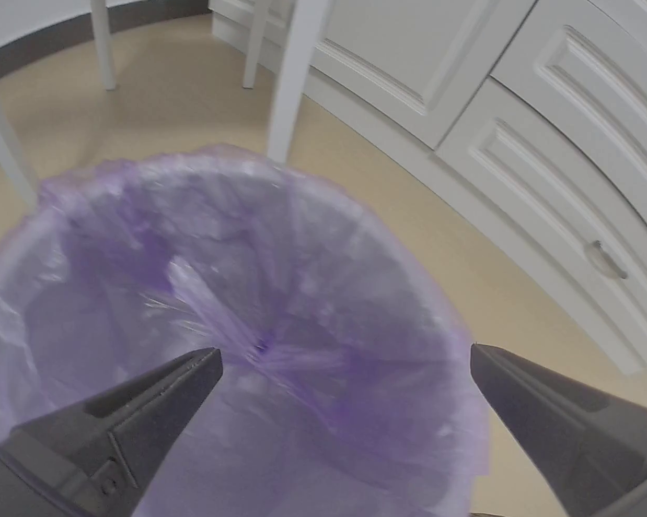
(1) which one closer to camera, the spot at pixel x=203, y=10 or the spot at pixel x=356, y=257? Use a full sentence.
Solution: From the camera's viewpoint, the closer of the spot at pixel x=203, y=10 and the spot at pixel x=356, y=257 is the spot at pixel x=356, y=257.
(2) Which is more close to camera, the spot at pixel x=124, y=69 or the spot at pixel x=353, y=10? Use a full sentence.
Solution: Of the two, the spot at pixel x=124, y=69 and the spot at pixel x=353, y=10, the one nearest the camera is the spot at pixel x=353, y=10.
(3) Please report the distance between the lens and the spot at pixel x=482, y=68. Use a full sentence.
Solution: In camera coordinates, the spot at pixel x=482, y=68 has a depth of 31.4 centimetres.
